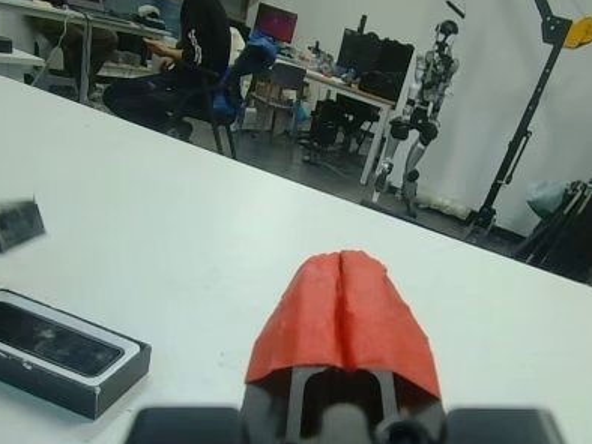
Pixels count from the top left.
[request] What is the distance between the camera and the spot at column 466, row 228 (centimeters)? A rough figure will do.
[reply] It's 326 cm away.
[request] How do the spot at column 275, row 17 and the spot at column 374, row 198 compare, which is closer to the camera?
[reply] Pretty sure it's the spot at column 374, row 198.
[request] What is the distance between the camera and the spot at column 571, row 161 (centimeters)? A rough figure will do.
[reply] 302 cm or so.
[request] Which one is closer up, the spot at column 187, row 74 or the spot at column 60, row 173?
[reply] That's the spot at column 60, row 173.
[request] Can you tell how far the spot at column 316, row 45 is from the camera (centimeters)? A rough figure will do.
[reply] It's 450 cm away.
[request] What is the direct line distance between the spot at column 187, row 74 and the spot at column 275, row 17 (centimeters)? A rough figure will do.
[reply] They're about 201 cm apart.
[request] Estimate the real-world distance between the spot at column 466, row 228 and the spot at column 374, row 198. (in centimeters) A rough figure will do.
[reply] I get 72 cm.
